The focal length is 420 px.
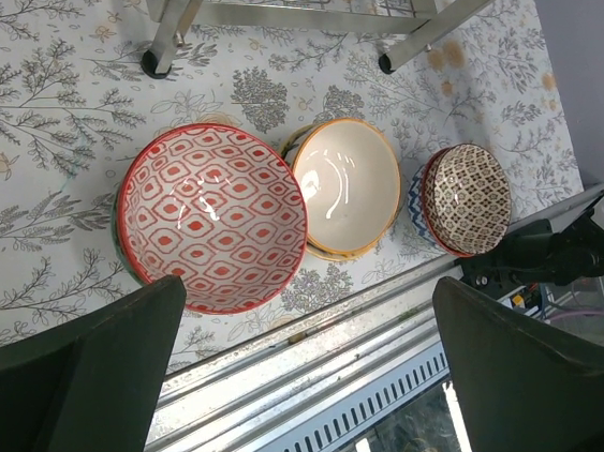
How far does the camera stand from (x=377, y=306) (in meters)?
0.436

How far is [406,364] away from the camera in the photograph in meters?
0.444

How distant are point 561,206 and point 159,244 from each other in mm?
621

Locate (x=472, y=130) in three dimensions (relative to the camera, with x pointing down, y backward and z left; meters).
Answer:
(-0.128, -0.549, -0.228)

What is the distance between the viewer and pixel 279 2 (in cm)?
42.4

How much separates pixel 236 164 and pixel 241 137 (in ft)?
0.086

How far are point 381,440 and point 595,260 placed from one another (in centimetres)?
29.4

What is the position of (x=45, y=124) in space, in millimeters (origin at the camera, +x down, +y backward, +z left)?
(-74, -310, 187)

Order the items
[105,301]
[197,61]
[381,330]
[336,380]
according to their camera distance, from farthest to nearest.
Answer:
1. [381,330]
2. [336,380]
3. [197,61]
4. [105,301]

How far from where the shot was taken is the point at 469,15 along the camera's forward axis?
1.246ft

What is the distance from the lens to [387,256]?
17.76 inches

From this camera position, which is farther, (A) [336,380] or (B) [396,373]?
(B) [396,373]

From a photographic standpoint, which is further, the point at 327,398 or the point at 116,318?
the point at 327,398

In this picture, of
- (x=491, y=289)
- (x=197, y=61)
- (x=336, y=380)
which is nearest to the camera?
(x=197, y=61)

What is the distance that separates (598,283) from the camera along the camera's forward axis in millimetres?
698

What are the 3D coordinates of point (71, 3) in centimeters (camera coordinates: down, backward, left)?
(-17.2, -32.9, 17.8)

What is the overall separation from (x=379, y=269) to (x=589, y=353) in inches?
14.40

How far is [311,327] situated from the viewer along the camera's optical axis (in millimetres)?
397

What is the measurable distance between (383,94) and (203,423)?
0.384 m

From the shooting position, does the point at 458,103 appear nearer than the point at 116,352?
No

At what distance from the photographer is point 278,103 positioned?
40.8 centimetres

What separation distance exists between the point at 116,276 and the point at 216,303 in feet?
0.360

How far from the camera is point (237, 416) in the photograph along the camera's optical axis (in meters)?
0.350
